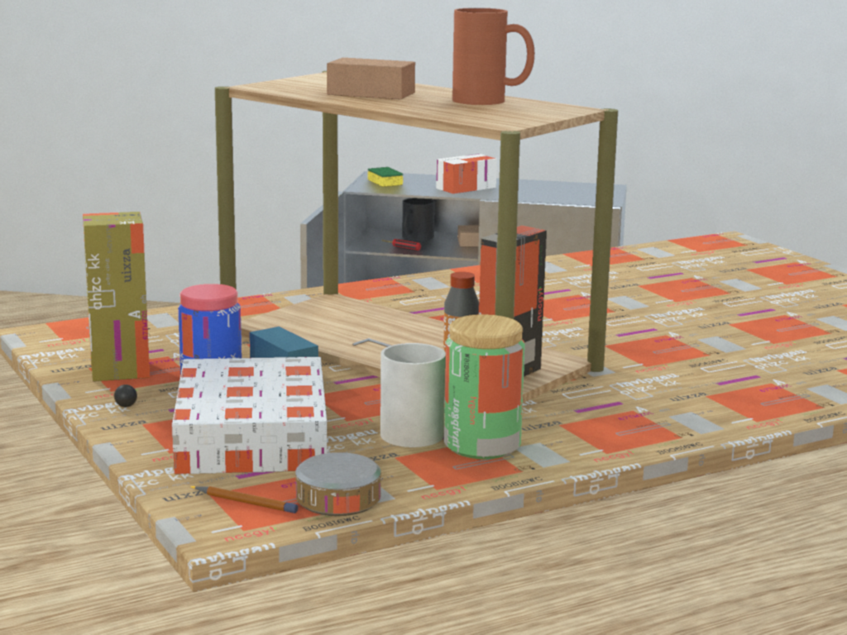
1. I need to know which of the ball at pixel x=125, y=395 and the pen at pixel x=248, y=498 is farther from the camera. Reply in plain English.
Of the ball at pixel x=125, y=395 and the pen at pixel x=248, y=498, the one with the larger depth is the ball.
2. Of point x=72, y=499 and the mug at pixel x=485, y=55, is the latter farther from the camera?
No
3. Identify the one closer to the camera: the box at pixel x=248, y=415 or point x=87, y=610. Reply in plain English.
Between the box at pixel x=248, y=415 and point x=87, y=610, the lens is nearest to the box at pixel x=248, y=415.
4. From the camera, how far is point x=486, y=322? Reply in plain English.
From where the picture was taken, point x=486, y=322 is about 1.58 m away.
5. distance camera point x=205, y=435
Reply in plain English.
The z-distance from the camera to point x=205, y=435 is 1.52 m.
